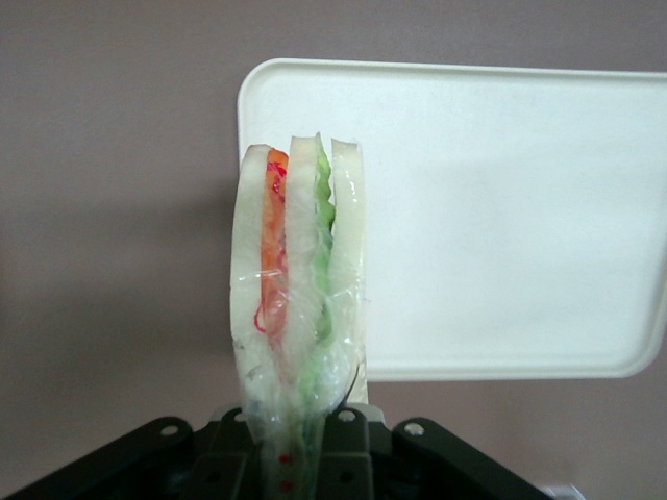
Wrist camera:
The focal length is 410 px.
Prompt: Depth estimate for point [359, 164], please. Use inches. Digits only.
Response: 5.6

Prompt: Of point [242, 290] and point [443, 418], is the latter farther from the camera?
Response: Yes

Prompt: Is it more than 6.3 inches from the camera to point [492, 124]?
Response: Yes

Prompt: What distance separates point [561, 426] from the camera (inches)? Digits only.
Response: 16.4

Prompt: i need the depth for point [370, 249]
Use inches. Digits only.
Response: 14.0

